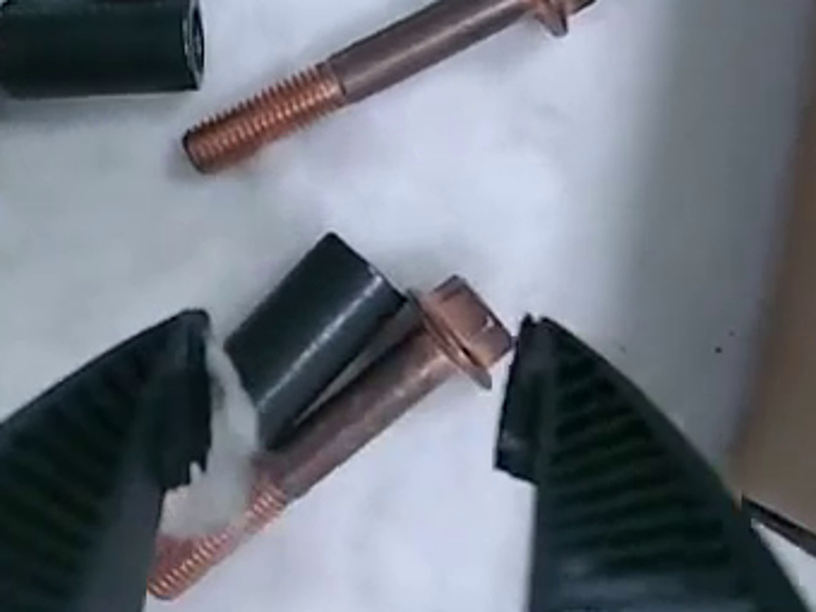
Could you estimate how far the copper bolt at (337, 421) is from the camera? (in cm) 17.4 cm.
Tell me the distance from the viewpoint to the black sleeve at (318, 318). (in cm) 17.1 cm.
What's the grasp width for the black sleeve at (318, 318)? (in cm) 1.7 cm.
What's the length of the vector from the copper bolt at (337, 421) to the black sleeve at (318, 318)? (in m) 0.018 m.
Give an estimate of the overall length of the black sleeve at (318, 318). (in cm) 2.8 cm.
